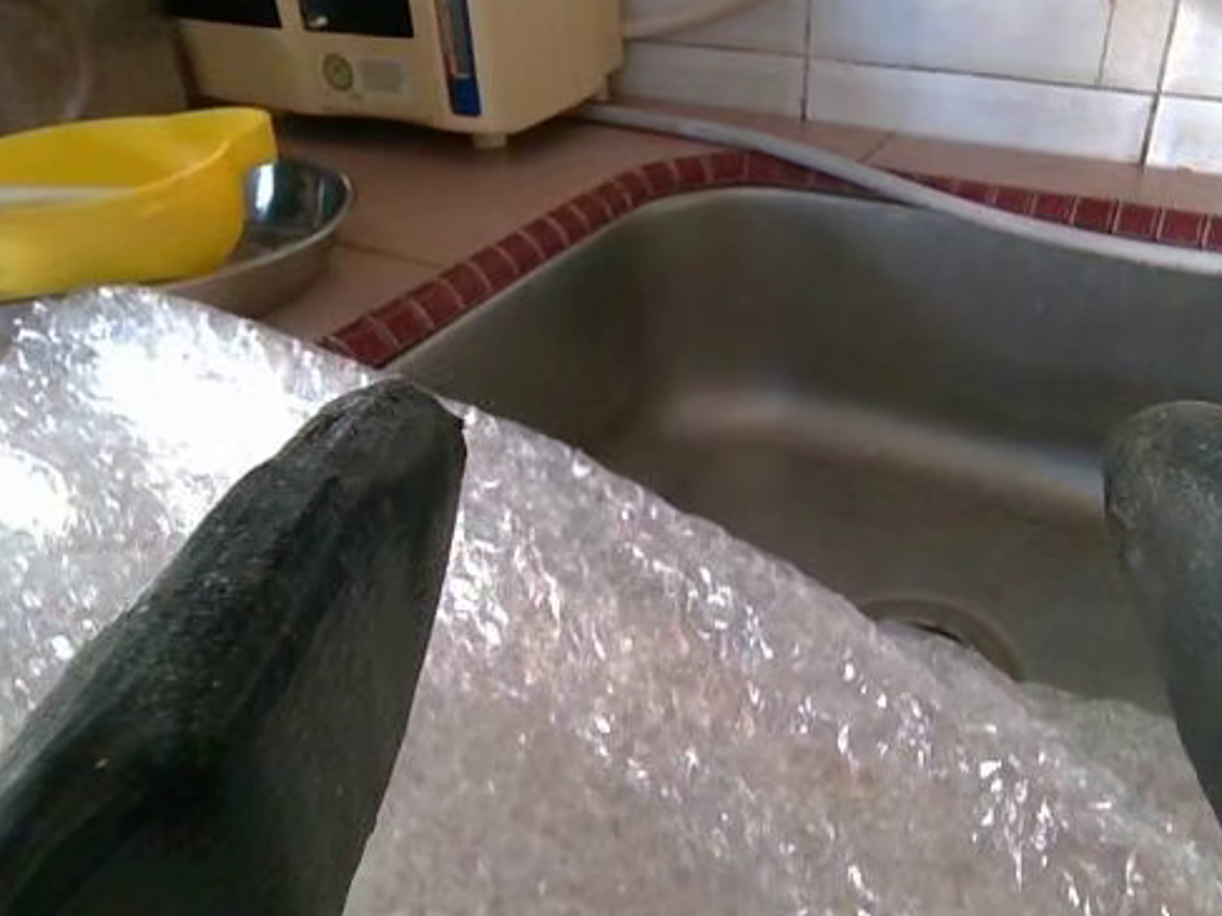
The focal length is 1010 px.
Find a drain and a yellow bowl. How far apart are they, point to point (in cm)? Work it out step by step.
Drain: pixel (904, 606), depth ~ 46.9 cm
Yellow bowl: pixel (174, 222), depth ~ 35.5 cm
Gap in the image plane ~ 32.6 cm
Depth gap = 46.9 - 35.5 = 11.4 cm
Total distance = sqrt(gap in the image plane**2 + depth gap**2) = sqrt(32.6**2 + 11.4**2) = 34.5 cm
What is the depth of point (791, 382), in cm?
56.7
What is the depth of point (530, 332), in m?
0.453
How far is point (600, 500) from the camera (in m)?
0.204
